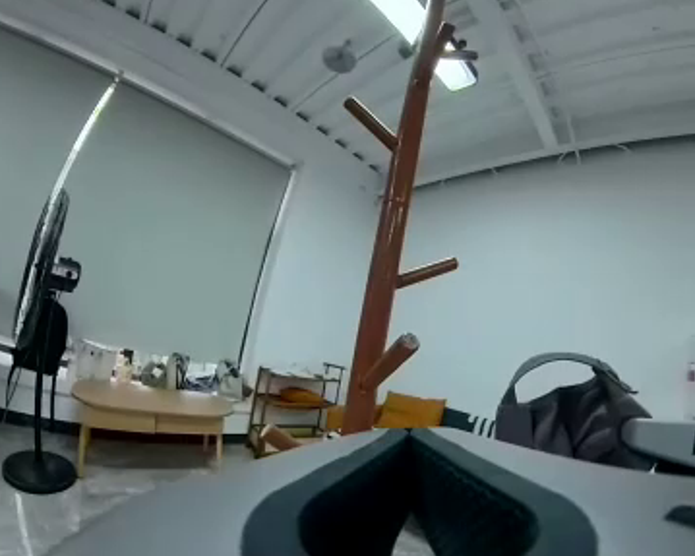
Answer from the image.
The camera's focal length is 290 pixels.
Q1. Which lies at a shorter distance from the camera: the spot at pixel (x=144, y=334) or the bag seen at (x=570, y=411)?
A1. The bag seen at (x=570, y=411)

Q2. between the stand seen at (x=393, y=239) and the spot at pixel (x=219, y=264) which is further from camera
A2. The spot at pixel (x=219, y=264)

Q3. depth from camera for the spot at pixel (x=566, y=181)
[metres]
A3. 1.74 m

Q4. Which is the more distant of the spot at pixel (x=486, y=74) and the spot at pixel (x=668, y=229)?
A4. The spot at pixel (x=486, y=74)

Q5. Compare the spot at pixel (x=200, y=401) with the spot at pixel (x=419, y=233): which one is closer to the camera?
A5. The spot at pixel (x=200, y=401)

